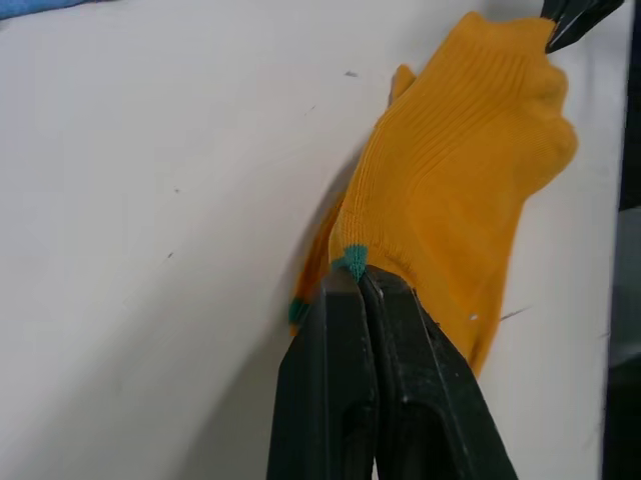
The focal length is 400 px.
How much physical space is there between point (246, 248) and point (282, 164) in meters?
0.045

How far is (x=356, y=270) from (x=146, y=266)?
0.259 ft

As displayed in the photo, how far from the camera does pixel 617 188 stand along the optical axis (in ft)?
0.710

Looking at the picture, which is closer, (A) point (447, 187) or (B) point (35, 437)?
(B) point (35, 437)

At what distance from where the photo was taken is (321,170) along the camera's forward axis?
6.85 inches

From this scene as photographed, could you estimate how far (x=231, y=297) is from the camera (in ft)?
0.442

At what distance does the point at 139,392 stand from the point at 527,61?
0.202 m

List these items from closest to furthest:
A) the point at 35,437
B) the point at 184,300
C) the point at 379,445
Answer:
the point at 379,445 < the point at 35,437 < the point at 184,300

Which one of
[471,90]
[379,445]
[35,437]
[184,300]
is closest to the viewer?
[379,445]

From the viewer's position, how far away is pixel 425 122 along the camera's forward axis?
0.164 metres

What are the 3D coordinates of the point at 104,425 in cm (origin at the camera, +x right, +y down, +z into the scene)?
(-5.9, 5.1, 10.8)

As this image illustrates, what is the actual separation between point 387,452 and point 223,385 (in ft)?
0.234

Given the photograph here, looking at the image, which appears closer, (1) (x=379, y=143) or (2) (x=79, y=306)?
(2) (x=79, y=306)

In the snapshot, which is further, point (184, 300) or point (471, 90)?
point (471, 90)

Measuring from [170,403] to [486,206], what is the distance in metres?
0.135

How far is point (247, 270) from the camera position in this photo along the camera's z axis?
141 millimetres

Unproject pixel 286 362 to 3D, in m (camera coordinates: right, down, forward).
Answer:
(-0.006, 0.022, 0.069)

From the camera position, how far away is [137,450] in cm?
10.7

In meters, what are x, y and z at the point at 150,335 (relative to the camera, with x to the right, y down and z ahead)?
(-0.052, 0.030, 0.123)

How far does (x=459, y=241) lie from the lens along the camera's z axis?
0.487ft

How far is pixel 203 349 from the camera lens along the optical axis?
0.407ft

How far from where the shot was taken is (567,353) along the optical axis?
153 mm

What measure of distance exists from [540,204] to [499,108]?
0.054 meters
